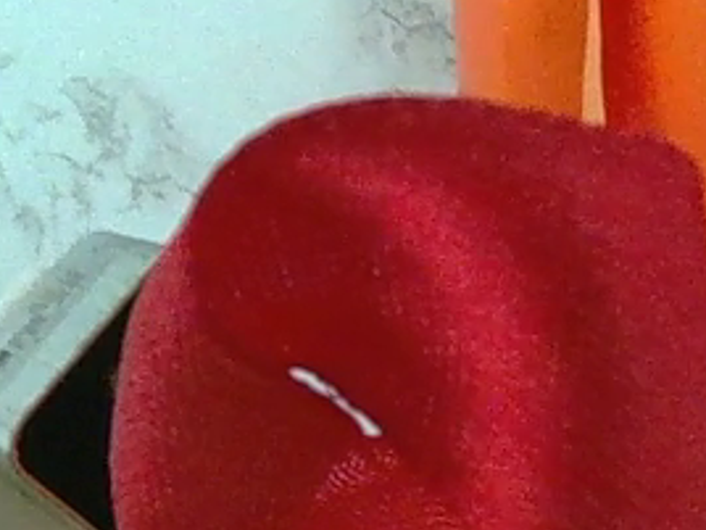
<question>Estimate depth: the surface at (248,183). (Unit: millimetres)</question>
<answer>61 mm</answer>
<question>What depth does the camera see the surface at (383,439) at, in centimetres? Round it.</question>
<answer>6 cm</answer>
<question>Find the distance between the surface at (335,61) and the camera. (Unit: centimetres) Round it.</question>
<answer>28 cm</answer>
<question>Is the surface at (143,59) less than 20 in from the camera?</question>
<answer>yep</answer>
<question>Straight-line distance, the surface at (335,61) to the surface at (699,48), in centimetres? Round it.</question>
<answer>17 cm</answer>
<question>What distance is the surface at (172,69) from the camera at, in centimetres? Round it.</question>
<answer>33 cm</answer>
